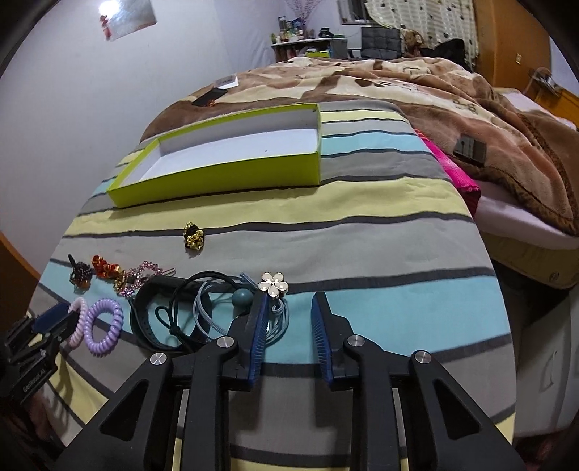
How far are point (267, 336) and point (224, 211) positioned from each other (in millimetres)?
119

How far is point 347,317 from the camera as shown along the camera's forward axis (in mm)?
118

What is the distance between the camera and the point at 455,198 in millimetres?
158

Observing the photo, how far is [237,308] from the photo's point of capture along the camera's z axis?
130mm

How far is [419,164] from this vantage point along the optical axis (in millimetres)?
192

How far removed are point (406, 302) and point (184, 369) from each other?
0.391 feet

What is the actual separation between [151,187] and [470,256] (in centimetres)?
30.9

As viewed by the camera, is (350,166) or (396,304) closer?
(396,304)

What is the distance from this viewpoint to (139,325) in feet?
0.38

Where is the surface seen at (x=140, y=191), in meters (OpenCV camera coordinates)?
(-0.174, -0.062, 0.216)

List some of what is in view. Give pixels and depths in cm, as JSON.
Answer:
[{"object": "brown patterned blanket", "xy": [452, 108], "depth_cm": 45.3}]

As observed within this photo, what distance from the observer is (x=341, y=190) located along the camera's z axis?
0.597 feet

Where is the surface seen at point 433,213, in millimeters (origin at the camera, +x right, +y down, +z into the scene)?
(116, -24, 150)

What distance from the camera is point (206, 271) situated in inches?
5.67

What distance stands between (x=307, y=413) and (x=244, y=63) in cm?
247.1

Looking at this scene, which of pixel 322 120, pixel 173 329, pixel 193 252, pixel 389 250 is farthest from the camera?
pixel 322 120

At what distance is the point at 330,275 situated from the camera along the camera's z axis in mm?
137

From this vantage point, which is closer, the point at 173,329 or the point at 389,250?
the point at 173,329
